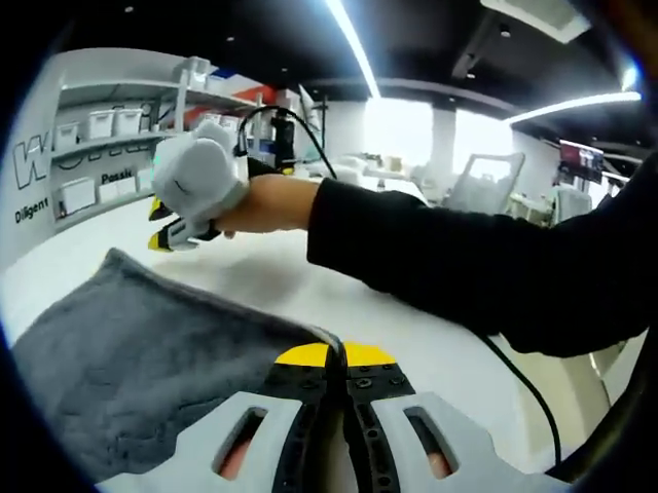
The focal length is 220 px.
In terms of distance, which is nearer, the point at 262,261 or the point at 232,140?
the point at 232,140

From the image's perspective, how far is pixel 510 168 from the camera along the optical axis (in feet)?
1.837

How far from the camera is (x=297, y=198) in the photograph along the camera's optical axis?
190mm

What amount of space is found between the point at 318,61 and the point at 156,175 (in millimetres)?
4223

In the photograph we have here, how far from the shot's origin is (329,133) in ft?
17.089

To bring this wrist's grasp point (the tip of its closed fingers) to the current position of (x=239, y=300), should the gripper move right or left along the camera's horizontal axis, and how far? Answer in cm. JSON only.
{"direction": "left", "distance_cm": 8.0}

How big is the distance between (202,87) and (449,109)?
17.177ft

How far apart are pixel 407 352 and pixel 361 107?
19.568 feet

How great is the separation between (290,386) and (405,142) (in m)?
5.698

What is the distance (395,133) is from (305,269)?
18.359 feet

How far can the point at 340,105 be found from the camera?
491.5 cm

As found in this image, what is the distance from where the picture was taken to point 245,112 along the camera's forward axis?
3125 millimetres

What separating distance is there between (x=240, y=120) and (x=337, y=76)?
2501 mm

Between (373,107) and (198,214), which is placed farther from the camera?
(373,107)

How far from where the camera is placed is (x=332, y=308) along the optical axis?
0.177 meters

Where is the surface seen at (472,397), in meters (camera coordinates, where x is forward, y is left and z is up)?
(0.089, -0.086, -0.094)

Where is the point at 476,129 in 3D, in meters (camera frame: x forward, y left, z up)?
(4.006, -3.585, 2.894)

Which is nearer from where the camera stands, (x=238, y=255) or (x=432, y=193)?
(x=238, y=255)

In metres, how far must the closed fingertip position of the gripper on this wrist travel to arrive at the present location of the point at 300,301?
0.065

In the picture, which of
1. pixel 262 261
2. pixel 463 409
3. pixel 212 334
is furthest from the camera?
pixel 262 261

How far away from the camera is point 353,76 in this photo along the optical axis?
141.08 inches

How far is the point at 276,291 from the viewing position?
196 millimetres

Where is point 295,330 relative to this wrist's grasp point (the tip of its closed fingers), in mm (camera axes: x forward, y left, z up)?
(10, 22, -5)

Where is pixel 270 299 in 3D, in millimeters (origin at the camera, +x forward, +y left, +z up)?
(183, 55, -47)

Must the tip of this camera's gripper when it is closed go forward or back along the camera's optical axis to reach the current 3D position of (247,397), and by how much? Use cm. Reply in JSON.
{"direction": "back", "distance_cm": 6.6}

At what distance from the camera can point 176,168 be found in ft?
0.366

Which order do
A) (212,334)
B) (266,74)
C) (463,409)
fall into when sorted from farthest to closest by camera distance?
1. (266,74)
2. (212,334)
3. (463,409)
